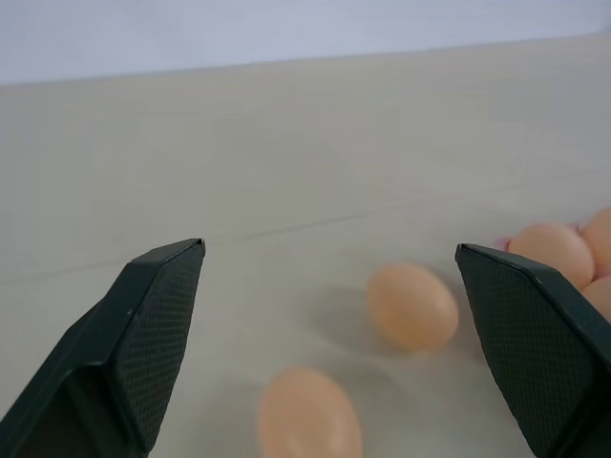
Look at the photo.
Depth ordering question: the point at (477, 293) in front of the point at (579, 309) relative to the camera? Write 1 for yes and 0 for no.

0

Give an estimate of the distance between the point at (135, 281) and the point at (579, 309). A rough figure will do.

About 0.08 m.

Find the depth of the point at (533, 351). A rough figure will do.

Looks like 0.07 m.

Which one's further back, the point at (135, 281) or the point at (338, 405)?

Looks like the point at (338, 405).

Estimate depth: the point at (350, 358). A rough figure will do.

About 0.18 m from the camera.

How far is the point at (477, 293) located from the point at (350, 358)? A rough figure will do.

Around 0.11 m, point to point.

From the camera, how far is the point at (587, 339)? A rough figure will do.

Estimated at 0.06 m.

